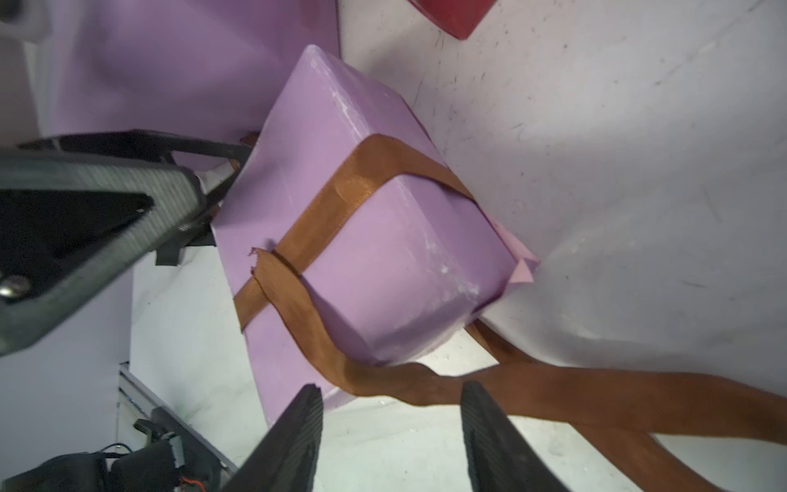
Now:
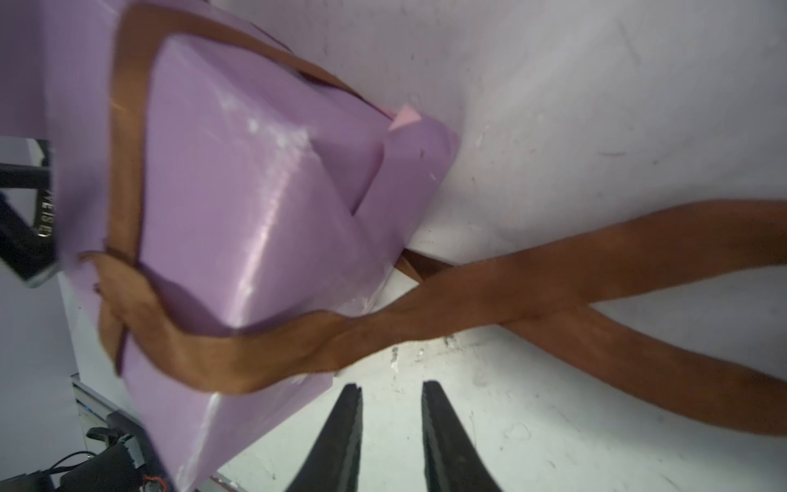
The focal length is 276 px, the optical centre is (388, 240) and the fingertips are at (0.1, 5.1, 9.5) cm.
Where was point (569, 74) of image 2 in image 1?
[659, 215]
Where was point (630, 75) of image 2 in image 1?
[712, 226]
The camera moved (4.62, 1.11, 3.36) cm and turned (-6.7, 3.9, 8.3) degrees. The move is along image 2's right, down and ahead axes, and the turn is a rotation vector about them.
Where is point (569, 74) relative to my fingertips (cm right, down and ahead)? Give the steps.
Match in image 1: (659, 215)
Lens distortion: small, but non-square pixels can throw off triangulation
Depth ≈ 9.2 cm
Right of the camera ≈ 6.0 cm
Down from the camera ≈ -5.2 cm
From the fingertips = (right, down, depth) - fingertips = (6.0, -5.2, 9.2) - (0.1, 5.1, 9.5) = (5.9, -10.3, -0.3) cm
Between the fingers? no
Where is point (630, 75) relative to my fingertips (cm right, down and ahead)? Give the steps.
Match in image 1: (712, 226)
Lens distortion: small, but non-square pixels can throw off triangulation
Depth ≈ 8.4 cm
Right of the camera ≈ 7.4 cm
Down from the camera ≈ -4.7 cm
From the fingertips = (right, down, depth) - fingertips = (7.4, -4.7, 8.4) - (0.1, 5.1, 9.5) = (7.3, -9.8, -1.1) cm
Between the fingers? no
